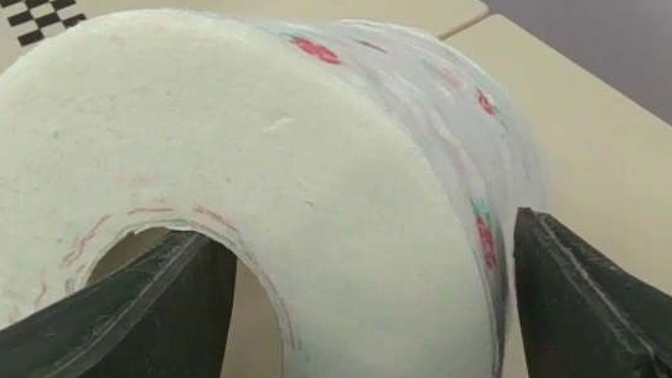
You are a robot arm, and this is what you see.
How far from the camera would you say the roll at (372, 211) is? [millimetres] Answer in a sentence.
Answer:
The roll at (372, 211) appears at a camera distance of 114 mm.
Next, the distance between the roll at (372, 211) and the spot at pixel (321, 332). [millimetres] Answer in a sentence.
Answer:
The roll at (372, 211) and the spot at pixel (321, 332) sit about 21 mm from each other.
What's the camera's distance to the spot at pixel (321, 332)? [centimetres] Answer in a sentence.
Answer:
The spot at pixel (321, 332) lies at roughly 12.1 cm from the camera.
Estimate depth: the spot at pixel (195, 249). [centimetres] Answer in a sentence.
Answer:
The distance from the camera to the spot at pixel (195, 249) is 12.3 cm.
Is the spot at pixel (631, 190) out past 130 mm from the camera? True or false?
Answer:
True.
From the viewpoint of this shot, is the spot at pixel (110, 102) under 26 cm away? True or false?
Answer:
True.
